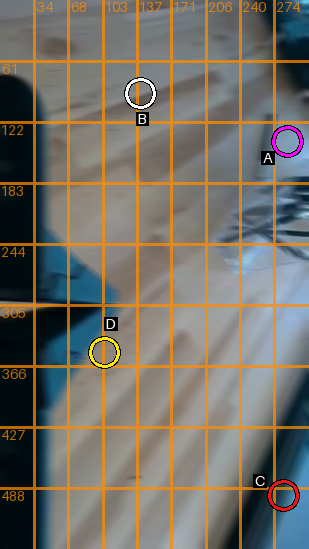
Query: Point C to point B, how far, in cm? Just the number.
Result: 46.9
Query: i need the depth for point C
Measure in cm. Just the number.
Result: 30.1
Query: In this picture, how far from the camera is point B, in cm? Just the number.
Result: 30.7
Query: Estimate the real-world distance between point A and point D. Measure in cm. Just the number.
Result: 45.4
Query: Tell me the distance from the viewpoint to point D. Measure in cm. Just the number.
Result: 23.7
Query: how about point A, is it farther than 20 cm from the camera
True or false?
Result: True.
